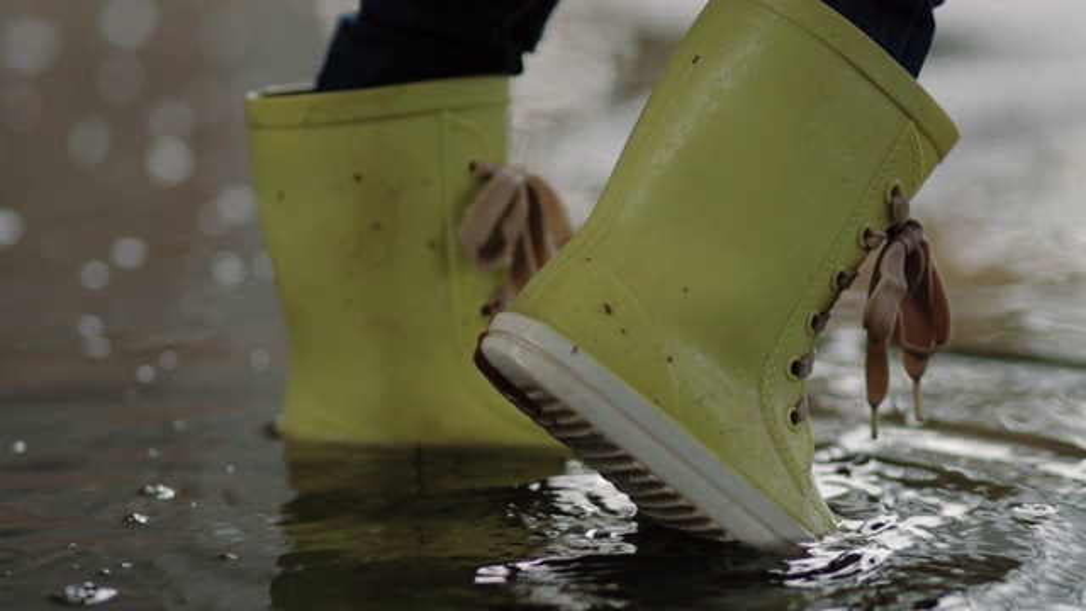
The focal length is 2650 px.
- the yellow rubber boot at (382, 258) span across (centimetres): 11
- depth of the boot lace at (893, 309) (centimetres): 112
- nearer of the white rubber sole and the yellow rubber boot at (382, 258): white rubber sole
